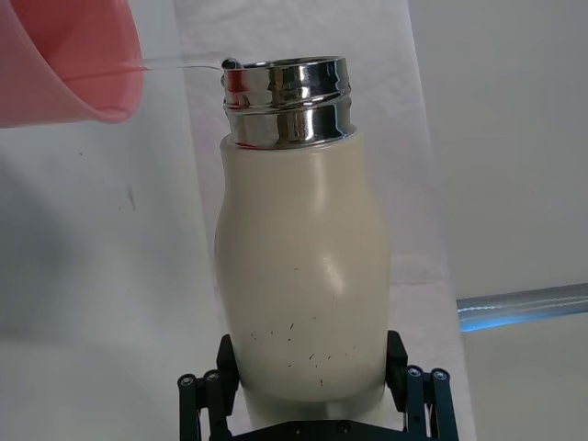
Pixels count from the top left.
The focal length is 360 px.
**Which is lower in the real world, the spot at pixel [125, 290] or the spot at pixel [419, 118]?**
spot at pixel [125, 290]

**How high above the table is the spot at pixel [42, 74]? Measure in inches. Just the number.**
3.1

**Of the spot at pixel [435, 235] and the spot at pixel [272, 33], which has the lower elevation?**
spot at pixel [272, 33]

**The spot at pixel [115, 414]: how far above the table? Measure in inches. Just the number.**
0.0

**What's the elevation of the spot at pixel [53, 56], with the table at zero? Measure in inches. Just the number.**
2.1

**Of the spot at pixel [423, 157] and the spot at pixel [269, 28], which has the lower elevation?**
spot at pixel [269, 28]

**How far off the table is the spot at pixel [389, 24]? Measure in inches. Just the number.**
10.7

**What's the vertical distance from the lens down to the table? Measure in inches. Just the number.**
5.6

